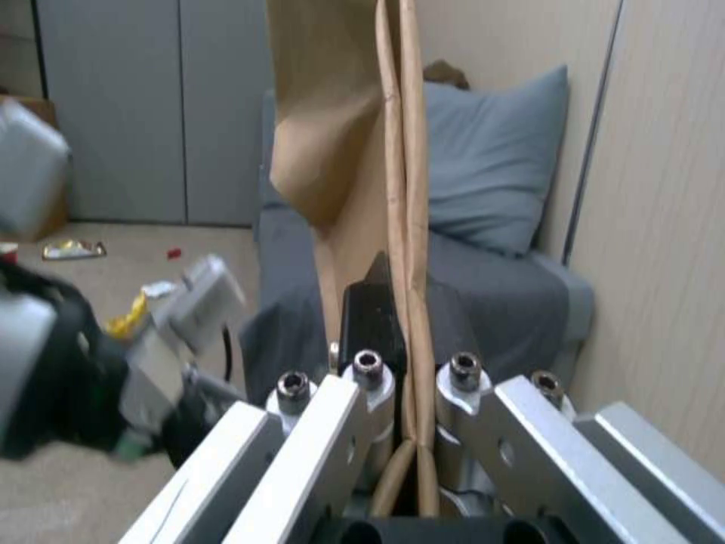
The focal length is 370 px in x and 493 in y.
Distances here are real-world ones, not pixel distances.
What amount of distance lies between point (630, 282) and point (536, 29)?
59.9 cm

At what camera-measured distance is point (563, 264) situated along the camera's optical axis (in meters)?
0.978

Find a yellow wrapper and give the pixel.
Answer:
(131,317)

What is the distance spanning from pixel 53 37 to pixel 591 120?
84.07 inches

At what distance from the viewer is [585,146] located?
90.1 cm

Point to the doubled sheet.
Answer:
[401, 188]

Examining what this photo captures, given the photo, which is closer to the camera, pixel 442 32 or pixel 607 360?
pixel 607 360

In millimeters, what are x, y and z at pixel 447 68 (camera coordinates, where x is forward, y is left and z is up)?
(1432, -320, 598)

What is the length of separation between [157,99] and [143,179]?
308mm

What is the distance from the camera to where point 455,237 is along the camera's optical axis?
1.025 metres

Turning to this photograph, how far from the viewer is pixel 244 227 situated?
2.007m

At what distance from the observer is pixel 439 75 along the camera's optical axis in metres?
1.429

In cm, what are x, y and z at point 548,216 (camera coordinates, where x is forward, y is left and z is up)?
(103.5, -51.9, 11.7)

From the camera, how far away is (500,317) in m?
0.743

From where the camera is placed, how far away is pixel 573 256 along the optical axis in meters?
0.958

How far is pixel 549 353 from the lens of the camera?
79.9 cm

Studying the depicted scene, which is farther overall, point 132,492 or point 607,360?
point 607,360

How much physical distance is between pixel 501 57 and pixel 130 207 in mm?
1792

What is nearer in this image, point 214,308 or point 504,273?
point 214,308
